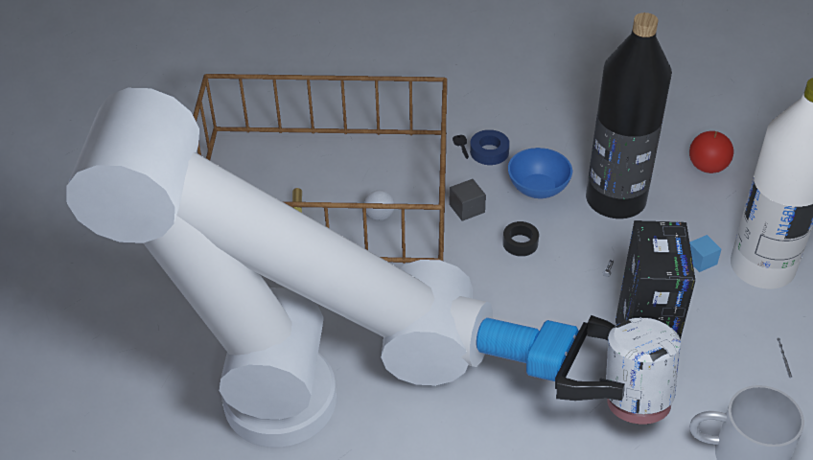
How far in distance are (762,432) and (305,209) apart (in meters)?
0.693

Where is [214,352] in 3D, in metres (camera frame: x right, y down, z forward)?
(-0.247, 0.157, 1.440)

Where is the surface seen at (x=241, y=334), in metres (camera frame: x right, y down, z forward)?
(-0.182, 0.116, 1.232)

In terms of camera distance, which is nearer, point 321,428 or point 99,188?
point 99,188

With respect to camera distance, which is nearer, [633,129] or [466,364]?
[466,364]

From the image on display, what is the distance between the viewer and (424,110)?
1.771m

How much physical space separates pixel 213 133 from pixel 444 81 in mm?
370

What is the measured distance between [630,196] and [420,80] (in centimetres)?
35.1

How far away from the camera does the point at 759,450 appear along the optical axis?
124.3 centimetres

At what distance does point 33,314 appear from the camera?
1488 millimetres

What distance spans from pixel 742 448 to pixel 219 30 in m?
1.136

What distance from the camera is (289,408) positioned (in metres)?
1.295

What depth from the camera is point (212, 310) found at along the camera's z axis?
1205 mm

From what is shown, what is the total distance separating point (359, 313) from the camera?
50.42 inches

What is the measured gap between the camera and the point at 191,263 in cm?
115.4

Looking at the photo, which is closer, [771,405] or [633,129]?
[771,405]

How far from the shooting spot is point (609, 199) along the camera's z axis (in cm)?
157.6
